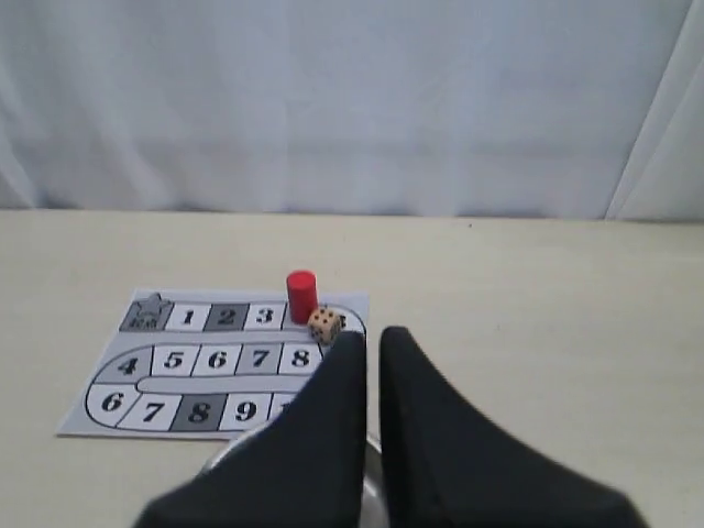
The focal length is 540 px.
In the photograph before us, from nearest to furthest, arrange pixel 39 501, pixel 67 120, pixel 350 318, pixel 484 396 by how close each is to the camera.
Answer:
1. pixel 39 501
2. pixel 484 396
3. pixel 350 318
4. pixel 67 120

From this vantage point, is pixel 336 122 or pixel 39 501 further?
pixel 336 122

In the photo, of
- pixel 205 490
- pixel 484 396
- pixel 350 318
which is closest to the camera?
pixel 205 490

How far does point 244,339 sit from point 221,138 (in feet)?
1.00

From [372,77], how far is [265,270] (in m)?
0.29

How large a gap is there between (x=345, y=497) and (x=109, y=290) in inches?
28.12

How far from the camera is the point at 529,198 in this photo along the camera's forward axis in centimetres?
79.6

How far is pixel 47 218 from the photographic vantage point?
84.5 centimetres

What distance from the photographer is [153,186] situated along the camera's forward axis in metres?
0.83

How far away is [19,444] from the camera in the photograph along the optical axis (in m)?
0.52

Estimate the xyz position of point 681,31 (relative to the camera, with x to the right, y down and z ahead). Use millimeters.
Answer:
(385, -247, 637)

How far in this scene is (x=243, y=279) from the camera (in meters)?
0.71

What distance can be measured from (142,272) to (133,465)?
29.5 centimetres

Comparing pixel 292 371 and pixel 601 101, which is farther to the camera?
pixel 601 101

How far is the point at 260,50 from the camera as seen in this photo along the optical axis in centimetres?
68.9

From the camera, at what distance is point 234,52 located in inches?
27.27

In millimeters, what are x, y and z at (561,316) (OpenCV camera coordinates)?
(249, 87, 645)

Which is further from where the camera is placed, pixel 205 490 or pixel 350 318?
pixel 350 318

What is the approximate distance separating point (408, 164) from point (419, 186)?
0.04m

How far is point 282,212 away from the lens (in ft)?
2.77

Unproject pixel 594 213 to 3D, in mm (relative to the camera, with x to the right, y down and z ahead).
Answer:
(358, -42, 803)

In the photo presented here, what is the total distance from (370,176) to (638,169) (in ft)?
1.21

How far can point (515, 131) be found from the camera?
2.410ft
